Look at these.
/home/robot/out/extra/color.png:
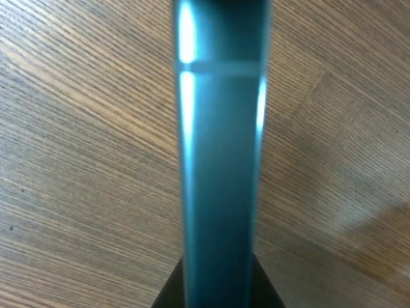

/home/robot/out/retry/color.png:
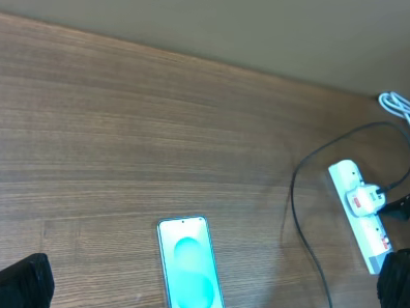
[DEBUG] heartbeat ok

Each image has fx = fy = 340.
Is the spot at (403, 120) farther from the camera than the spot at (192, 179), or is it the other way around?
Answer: The spot at (403, 120).
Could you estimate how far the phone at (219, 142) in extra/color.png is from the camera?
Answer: Approximately 0.049 m.
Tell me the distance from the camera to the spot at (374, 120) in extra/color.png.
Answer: Approximately 0.228 m.
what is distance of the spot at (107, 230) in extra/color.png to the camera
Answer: Approximately 0.215 m.
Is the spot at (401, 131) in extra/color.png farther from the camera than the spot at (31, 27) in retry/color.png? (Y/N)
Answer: N.
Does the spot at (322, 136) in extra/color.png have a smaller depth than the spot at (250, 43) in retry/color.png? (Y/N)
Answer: Y.
